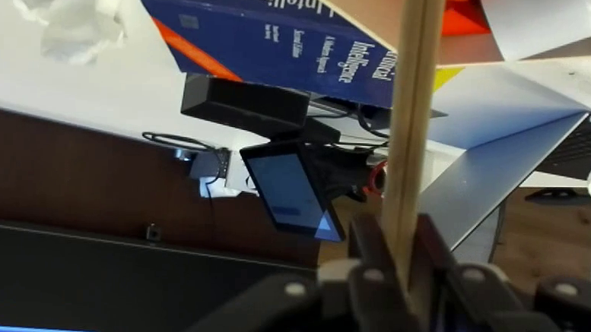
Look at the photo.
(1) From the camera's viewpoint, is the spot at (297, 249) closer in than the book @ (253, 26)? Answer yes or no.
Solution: No.
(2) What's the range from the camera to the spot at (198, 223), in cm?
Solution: The depth is 163.0 centimetres.
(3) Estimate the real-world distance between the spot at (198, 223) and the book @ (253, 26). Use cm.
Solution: The distance is about 128.2 centimetres.
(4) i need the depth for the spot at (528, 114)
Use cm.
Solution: 67.8 centimetres, roughly.
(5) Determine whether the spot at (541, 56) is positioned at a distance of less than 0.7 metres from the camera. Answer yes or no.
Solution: Yes.
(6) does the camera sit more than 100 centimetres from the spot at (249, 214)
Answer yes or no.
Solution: Yes.
